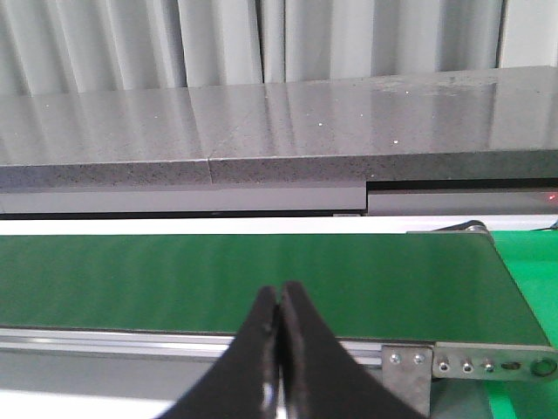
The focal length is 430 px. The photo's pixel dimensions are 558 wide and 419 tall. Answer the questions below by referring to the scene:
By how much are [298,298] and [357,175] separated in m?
0.49

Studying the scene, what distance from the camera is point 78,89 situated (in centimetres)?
123.3

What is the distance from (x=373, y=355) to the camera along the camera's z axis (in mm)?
307

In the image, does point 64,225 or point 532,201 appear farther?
point 64,225

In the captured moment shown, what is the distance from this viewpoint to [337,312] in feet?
1.09

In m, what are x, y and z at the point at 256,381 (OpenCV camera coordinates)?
(-0.003, 0.030, 0.071)

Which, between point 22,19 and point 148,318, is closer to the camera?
point 148,318

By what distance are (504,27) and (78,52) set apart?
109.7 centimetres

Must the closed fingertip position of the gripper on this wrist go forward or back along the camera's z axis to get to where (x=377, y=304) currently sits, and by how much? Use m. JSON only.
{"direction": "forward", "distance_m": 0.221}

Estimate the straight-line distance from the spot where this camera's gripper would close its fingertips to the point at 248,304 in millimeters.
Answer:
242

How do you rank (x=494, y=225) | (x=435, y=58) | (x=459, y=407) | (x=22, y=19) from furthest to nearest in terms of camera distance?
(x=22, y=19), (x=435, y=58), (x=494, y=225), (x=459, y=407)

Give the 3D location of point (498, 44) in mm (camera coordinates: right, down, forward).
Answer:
(542, -376, 1057)

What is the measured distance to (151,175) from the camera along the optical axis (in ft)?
2.07

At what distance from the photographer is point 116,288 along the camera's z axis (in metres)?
0.39

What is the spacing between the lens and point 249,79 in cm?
117.6

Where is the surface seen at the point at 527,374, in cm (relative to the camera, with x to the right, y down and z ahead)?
(16.7, 11.6, 28.7)

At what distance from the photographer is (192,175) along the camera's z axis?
0.62m

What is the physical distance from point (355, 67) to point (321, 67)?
0.09m

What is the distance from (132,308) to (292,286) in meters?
0.29

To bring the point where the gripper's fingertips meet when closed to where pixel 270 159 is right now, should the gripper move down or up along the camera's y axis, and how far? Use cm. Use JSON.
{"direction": "up", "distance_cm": 8.7}

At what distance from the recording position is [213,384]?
7.0 cm

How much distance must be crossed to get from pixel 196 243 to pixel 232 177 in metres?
0.19

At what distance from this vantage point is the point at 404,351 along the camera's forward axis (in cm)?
29.9

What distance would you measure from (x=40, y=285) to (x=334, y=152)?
0.38 metres

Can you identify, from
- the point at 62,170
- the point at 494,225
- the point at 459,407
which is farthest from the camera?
the point at 62,170

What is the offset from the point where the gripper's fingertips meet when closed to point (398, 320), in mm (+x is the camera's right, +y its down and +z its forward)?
(87, 57, 201)

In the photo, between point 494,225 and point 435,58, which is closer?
point 494,225
